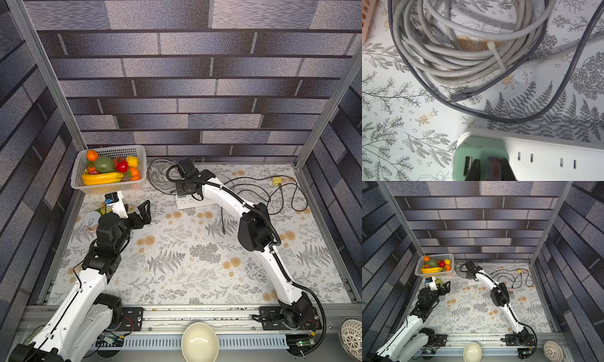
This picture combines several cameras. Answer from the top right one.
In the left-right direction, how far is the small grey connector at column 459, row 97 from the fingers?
4.1cm left
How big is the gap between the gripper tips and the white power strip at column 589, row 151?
around 11.3cm
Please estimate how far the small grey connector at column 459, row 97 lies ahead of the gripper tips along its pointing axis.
around 10.1cm
